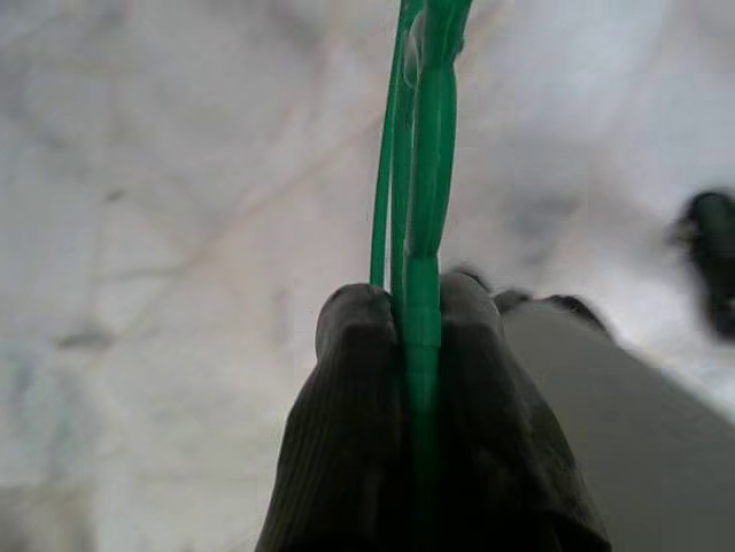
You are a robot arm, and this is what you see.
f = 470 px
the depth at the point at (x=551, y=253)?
Its depth is about 0.599 meters.
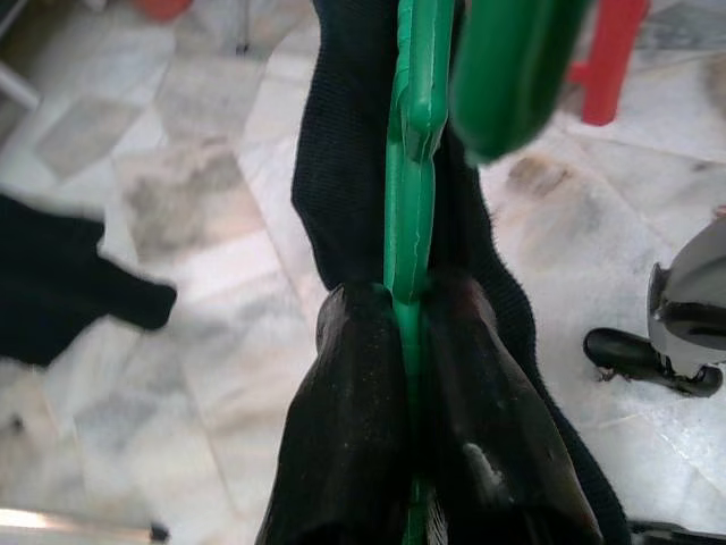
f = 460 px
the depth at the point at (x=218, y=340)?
Its depth is about 0.921 meters.
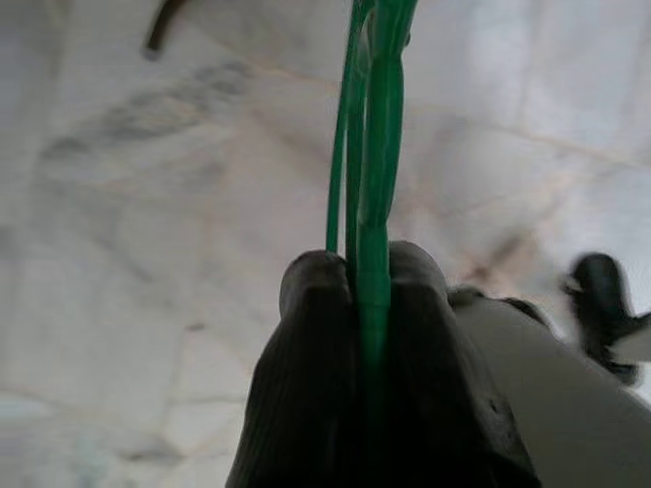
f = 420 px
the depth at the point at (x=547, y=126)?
Its depth is about 0.591 meters.
